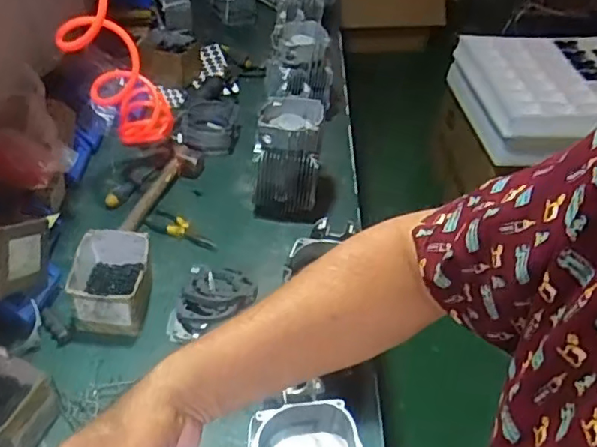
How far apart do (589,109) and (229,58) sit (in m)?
1.061

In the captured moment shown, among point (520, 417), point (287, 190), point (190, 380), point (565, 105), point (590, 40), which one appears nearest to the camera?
point (520, 417)

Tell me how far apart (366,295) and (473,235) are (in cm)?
9.7

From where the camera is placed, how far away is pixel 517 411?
0.304m

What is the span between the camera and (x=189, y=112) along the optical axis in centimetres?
131.9

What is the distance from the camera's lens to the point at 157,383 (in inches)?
15.49

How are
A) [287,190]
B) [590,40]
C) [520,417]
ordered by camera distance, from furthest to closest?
[590,40], [287,190], [520,417]

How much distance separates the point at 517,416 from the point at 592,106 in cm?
176.7

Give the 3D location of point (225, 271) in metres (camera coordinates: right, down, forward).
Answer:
(-0.136, 0.089, 1.037)

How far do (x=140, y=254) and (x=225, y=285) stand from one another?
0.521 feet

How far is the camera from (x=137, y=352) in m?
0.914

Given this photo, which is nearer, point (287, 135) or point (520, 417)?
point (520, 417)

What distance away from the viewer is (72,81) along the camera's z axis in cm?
127.8

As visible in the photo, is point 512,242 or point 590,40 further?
point 590,40

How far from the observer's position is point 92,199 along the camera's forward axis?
3.914 feet

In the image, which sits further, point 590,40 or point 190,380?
point 590,40

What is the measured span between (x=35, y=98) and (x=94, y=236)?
264 mm

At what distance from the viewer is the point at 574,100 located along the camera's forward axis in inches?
72.98

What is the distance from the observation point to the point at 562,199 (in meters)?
0.309

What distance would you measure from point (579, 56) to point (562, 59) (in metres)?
0.071

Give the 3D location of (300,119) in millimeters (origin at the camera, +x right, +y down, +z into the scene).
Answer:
(-3, -190, 1111)

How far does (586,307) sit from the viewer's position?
26.4 cm

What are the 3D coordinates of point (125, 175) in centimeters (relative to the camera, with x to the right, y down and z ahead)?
(-37.6, -10.0, 122.5)
